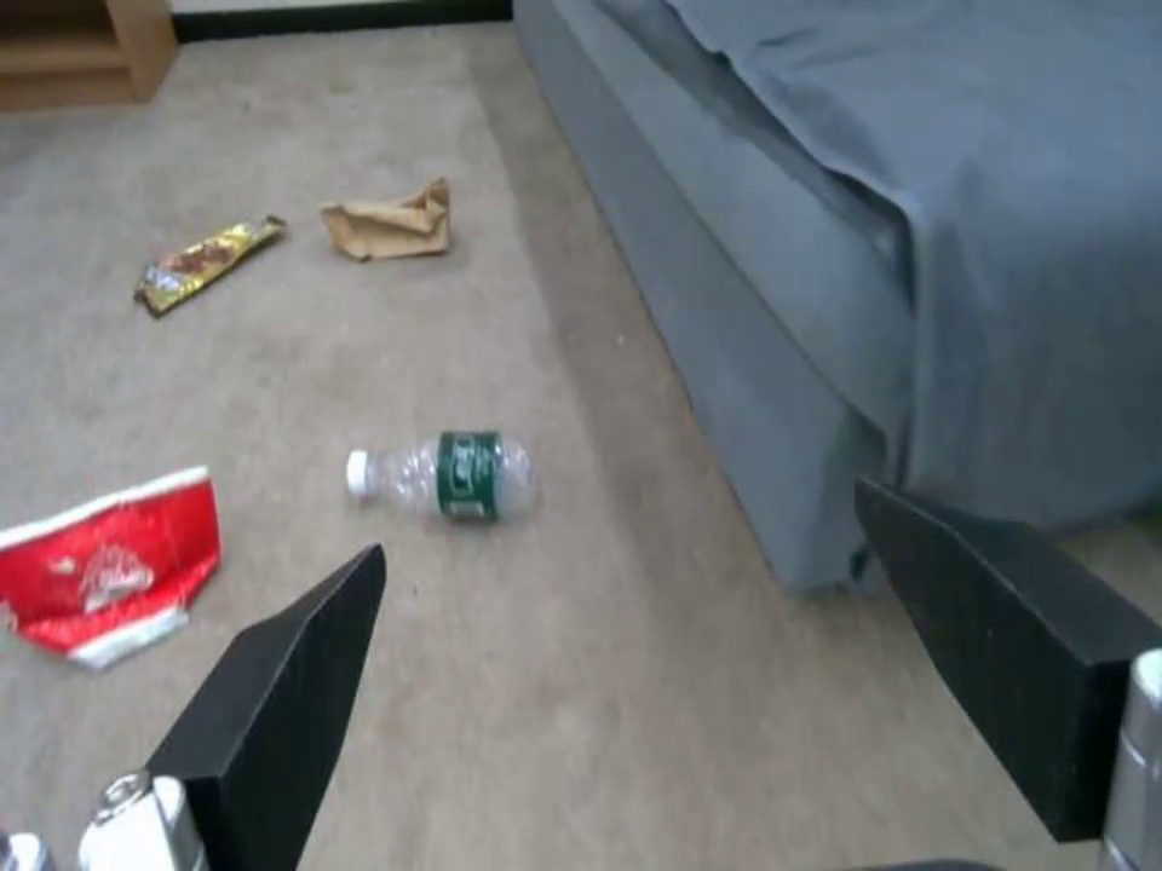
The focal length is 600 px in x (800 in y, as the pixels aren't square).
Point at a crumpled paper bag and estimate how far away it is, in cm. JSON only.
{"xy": [391, 220], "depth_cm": 83.0}
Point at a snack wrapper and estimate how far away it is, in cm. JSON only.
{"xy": [206, 260], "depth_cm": 81.5}
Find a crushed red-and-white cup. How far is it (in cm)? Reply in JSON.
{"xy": [109, 570], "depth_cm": 46.9}
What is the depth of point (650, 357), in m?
0.727
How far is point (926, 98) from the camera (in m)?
0.385
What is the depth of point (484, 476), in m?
0.535
